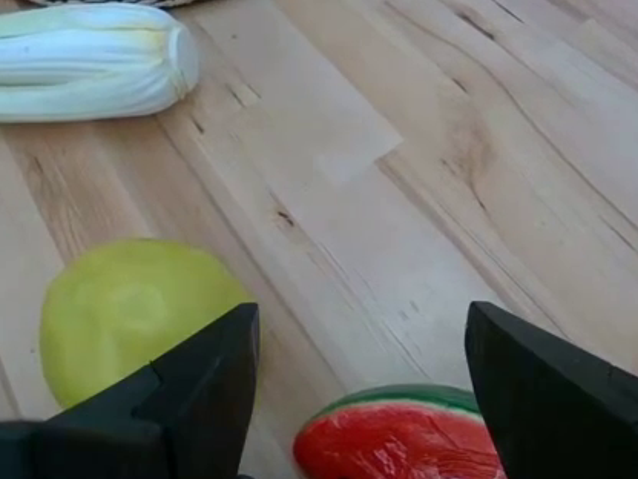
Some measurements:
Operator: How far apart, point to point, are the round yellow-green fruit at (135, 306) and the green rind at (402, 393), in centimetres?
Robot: 9.5 cm
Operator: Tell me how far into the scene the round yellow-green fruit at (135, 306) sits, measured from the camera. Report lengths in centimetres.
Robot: 15.6 cm
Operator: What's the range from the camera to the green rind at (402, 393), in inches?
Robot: 6.9 in
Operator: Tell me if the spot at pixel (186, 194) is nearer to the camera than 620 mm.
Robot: yes
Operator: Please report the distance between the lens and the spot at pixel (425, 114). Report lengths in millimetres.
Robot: 261 mm
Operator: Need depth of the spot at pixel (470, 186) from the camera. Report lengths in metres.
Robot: 0.241 m
